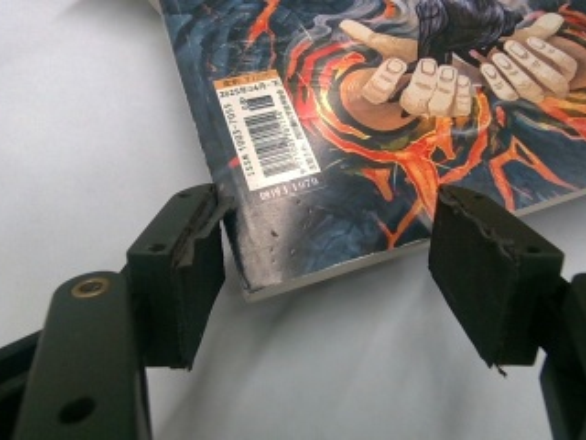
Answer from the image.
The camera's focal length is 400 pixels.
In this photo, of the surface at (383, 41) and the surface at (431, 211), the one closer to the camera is the surface at (431, 211).
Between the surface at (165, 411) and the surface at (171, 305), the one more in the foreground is the surface at (171, 305).
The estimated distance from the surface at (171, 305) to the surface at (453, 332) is 8.3 cm.
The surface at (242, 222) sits 9.7 cm from the camera.
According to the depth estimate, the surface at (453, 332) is 11.4 cm from the camera.
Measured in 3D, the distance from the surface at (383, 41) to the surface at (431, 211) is 6.0 cm.
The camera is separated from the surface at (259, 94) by 11.2 cm.
